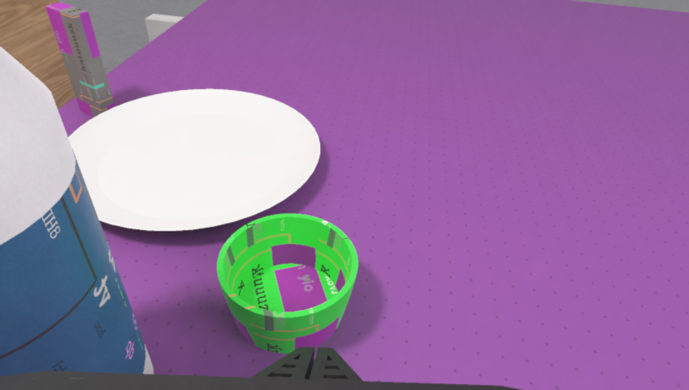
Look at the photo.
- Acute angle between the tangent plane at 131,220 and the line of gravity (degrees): 62 deg
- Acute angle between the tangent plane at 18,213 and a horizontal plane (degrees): 90 deg
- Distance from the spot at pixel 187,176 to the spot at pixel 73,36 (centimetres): 10.6 cm
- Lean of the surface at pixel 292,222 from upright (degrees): 5 deg
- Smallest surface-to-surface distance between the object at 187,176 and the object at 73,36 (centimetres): 0.9 cm
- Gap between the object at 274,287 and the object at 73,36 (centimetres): 16.3 cm
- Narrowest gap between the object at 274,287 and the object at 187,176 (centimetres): 2.1 cm
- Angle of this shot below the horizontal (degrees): 39 deg
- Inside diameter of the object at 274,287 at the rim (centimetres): 4.8 cm
